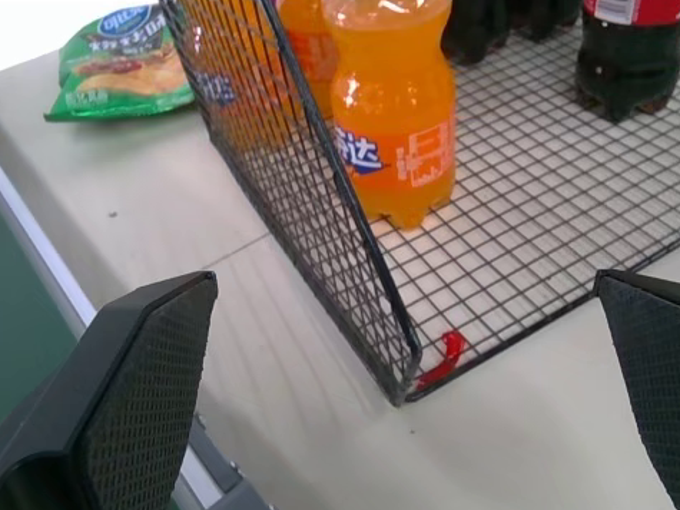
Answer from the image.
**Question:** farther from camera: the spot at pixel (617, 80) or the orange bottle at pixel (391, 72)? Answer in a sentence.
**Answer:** The spot at pixel (617, 80) is the more distant one.

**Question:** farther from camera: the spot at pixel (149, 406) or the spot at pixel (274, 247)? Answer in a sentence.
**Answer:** The spot at pixel (274, 247) is the more distant one.

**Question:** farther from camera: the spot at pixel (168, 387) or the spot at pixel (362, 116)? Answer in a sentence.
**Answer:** The spot at pixel (362, 116) is the more distant one.

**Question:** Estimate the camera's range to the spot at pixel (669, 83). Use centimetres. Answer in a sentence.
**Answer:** It's 32.4 cm away.

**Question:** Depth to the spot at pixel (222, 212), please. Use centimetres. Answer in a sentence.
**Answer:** I'd estimate 34.4 cm.

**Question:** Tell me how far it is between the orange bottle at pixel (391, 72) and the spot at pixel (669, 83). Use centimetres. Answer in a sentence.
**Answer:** I'd say 19.3 cm.

